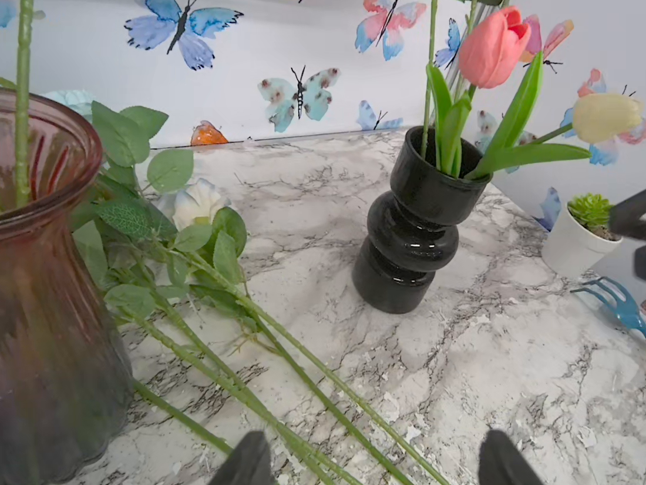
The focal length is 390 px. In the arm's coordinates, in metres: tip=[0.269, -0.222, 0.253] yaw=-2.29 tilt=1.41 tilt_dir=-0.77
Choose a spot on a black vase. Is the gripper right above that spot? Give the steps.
Black vase: at (409, 240)
Going straight down, the gripper lands: below the picture
Gap right in the picture ≈ 0.088 m
Gap up in the picture ≈ 0.266 m
Picture right, in the arm's axes = (cos(yaw), sin(yaw)) = (cos(-2.29), sin(-2.29)) = (-0.659, -0.752)
Picture up, in the arm's axes = (-sin(yaw), cos(yaw)) = (0.752, -0.659)
Move = gap right · picture right + gap up · picture up = 0.088 · (-0.659, -0.752) + 0.266 · (0.752, -0.659) = (0.142, -0.241) m
Goal = tip + move = (0.269, -0.222) + (0.142, -0.241) = (0.411, -0.463) m
Length of the move = √(0.142² + (-0.241)²) = 0.280 m
Lined up (within 0.02 m)? 0.280 ≥ 0.02, so no
